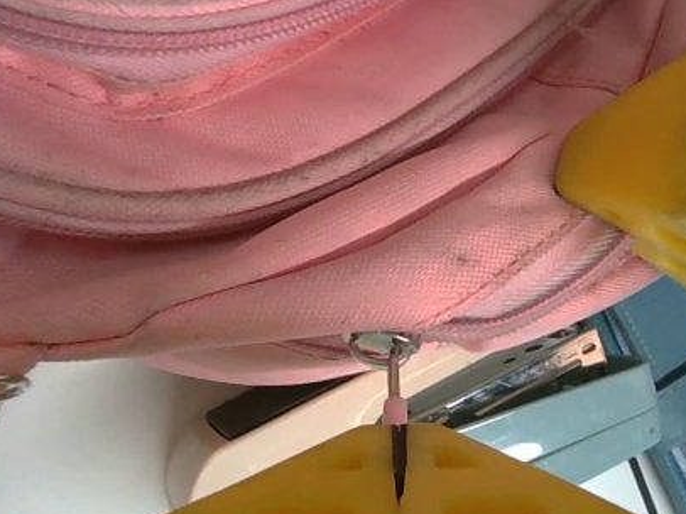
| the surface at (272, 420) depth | 0.18m. |
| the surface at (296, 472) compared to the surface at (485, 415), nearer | The surface at (296, 472). |
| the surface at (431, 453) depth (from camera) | 0.08m. |
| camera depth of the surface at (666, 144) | 0.10m. |
